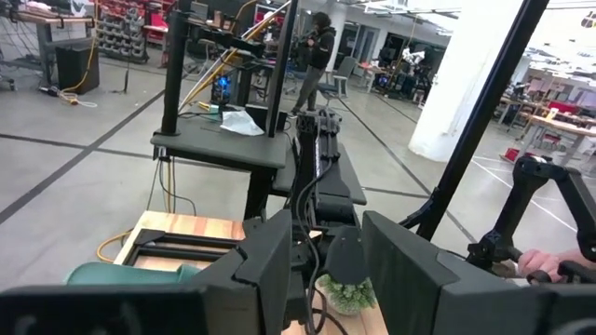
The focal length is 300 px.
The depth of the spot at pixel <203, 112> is 4 ft.
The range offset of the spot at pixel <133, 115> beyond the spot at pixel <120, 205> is 5 ft.
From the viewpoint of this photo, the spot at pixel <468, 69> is 13 ft away.
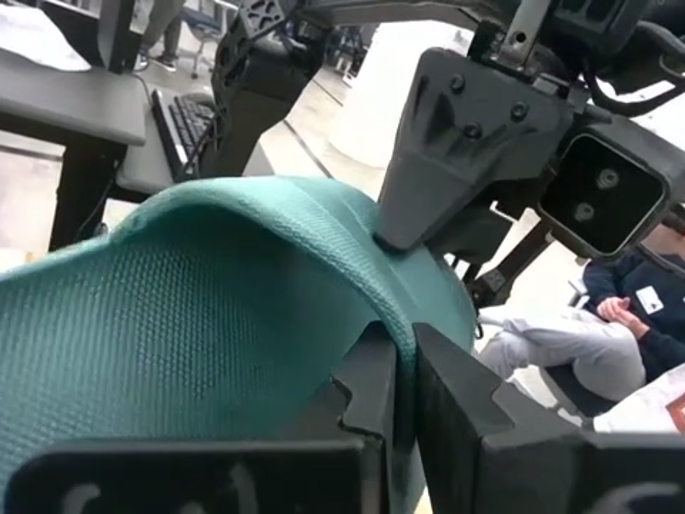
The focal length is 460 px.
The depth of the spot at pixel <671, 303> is 6 ft.
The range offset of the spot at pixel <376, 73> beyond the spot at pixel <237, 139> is 12 ft.
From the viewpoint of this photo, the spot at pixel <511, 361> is 5 ft away.
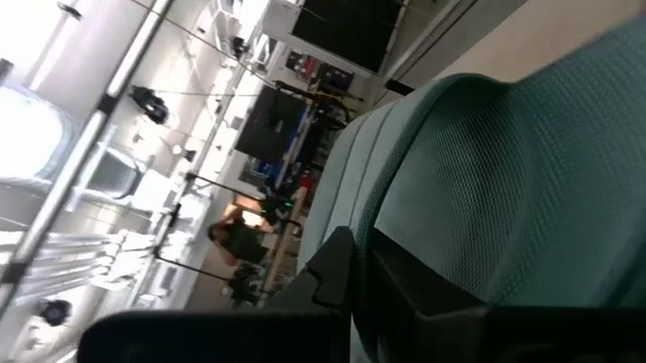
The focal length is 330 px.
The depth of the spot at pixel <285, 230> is 9 ft.
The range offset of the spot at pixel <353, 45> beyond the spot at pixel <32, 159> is 10 ft.
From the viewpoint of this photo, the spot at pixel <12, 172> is 7 ft away.
